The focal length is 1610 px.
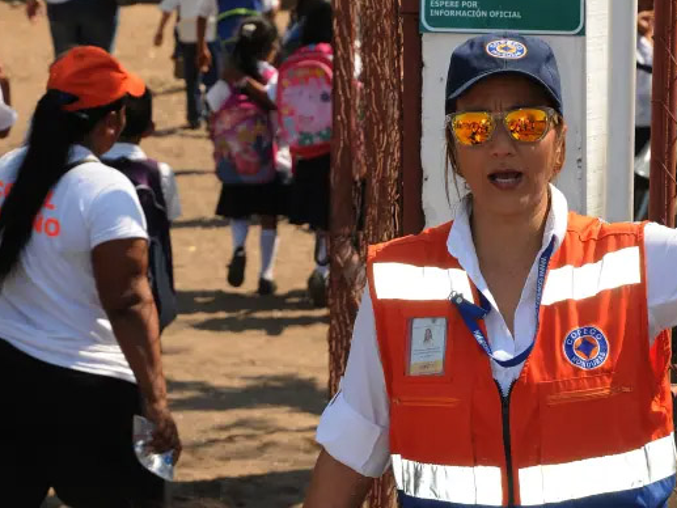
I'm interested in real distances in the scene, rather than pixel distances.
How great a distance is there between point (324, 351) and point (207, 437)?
5.28 ft

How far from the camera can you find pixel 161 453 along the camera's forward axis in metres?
4.29

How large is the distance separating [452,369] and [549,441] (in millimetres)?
182

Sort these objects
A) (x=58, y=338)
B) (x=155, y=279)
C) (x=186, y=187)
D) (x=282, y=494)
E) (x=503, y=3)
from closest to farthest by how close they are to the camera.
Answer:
1. (x=503, y=3)
2. (x=58, y=338)
3. (x=155, y=279)
4. (x=282, y=494)
5. (x=186, y=187)

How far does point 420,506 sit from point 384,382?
8.1 inches

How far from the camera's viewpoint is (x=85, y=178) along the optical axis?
4.18 metres

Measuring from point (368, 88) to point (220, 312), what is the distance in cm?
492

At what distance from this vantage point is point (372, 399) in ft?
8.45

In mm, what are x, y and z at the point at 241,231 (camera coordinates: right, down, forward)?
(-567, -134, 9411)

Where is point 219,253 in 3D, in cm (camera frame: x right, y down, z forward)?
(-79, 0, 1069)

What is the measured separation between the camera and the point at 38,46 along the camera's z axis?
1743 cm

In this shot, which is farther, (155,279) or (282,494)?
(282,494)

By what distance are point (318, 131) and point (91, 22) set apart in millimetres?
3435

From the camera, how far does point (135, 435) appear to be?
13.9ft

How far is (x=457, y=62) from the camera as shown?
253 cm

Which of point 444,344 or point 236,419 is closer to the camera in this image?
point 444,344

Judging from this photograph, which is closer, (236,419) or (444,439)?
(444,439)

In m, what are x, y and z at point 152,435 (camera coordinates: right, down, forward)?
(-0.49, 0.48, 4.27)

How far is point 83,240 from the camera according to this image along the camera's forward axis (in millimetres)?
4135

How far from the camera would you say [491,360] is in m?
2.43

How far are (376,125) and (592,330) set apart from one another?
203 centimetres

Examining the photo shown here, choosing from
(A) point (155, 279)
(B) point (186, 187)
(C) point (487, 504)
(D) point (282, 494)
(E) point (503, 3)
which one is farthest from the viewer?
(B) point (186, 187)

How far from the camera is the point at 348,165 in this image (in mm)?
4792
